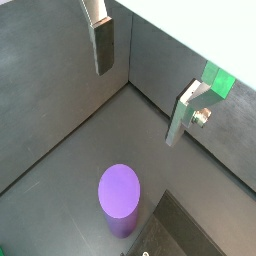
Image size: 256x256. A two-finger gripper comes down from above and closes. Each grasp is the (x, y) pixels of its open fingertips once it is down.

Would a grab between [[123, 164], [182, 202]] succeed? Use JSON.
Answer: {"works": false, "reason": "slips"}

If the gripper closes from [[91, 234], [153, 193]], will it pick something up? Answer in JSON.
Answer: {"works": true}

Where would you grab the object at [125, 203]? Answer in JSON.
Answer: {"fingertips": [[93, 204], [146, 196]]}

